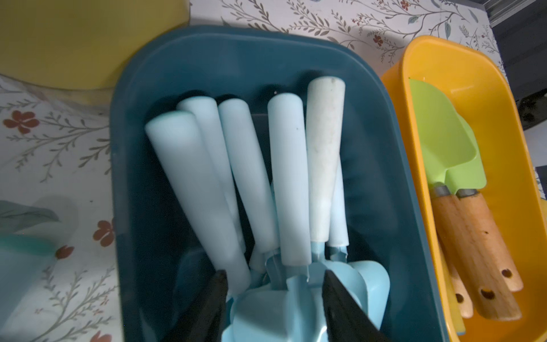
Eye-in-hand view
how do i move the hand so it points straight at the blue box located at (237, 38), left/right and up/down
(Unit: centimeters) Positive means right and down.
[-1.9, -10.1]
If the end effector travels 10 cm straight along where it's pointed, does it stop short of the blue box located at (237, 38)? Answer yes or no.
no
